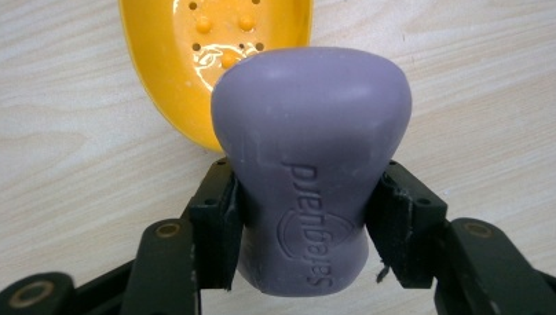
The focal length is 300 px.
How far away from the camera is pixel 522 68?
0.630ft

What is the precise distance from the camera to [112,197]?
0.166m

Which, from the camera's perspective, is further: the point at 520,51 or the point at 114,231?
the point at 520,51

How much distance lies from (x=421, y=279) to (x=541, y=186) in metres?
0.182

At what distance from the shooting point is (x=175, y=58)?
0.438 ft

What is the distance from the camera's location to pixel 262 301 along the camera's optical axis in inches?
6.96

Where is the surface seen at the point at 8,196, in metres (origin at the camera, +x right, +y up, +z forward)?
(-0.146, -0.021, 0.160)

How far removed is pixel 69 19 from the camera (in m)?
0.162

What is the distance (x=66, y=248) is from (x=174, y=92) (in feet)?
0.368

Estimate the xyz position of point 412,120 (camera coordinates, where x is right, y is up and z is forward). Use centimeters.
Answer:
(8.4, 2.3, 18.5)

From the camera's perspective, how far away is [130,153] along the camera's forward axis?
0.166 m

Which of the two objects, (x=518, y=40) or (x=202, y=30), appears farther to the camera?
(x=518, y=40)

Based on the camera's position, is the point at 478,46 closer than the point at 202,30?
No

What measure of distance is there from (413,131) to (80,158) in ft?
0.642

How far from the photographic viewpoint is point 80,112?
16.3 centimetres

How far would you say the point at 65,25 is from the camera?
0.162 m

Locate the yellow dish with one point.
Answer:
(215, 57)

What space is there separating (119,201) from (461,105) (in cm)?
21.5
